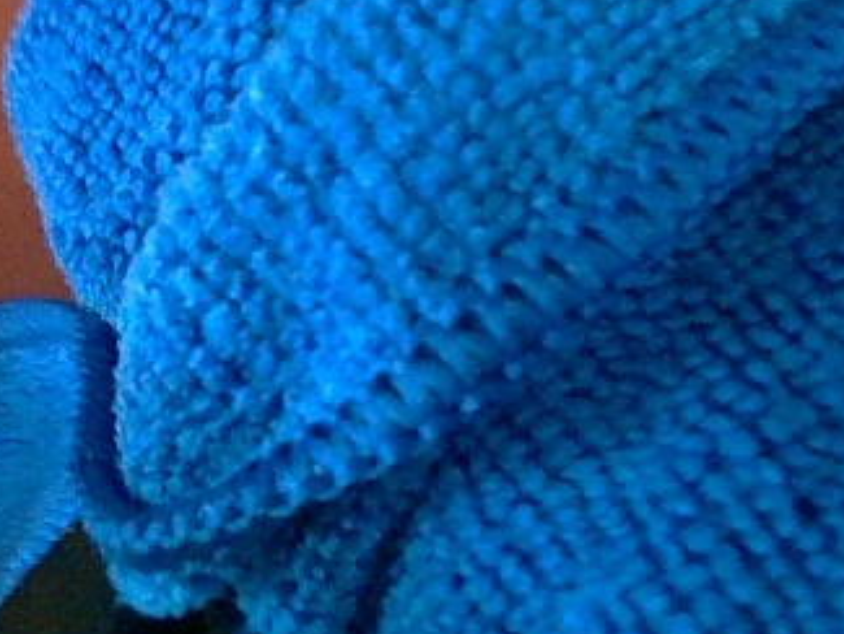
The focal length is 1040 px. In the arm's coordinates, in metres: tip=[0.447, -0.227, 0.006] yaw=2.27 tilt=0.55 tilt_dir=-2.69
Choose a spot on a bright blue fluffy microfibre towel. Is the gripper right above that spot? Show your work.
Bright blue fluffy microfibre towel: pixel (588, 193)
Going straight down, the gripper lands at: (395, 439)
Error right in the image ≈ 0.001 m
Error up in the image ≈ 0.023 m
Image right, in the arm's axes = (cos(yaw), sin(yaw)) = (cos(2.27), sin(2.27)) = (-0.644, 0.765)
Image up, in the arm's axes = (-sin(yaw), cos(yaw)) = (-0.765, -0.644)
Move = error right × image right + error up × image up = 0.001 × (-0.644, 0.765) + 0.023 × (-0.765, -0.644) = (-0.018, -0.014) m
Goal = tip + move = (0.447, -0.227) + (-0.018, -0.014) = (0.429, -0.241) m
Length of the move = √((-0.018)² + (-0.014)²) = 0.023 m
Lined up (within 0.02 m)? 0.023 ≥ 0.02, so no
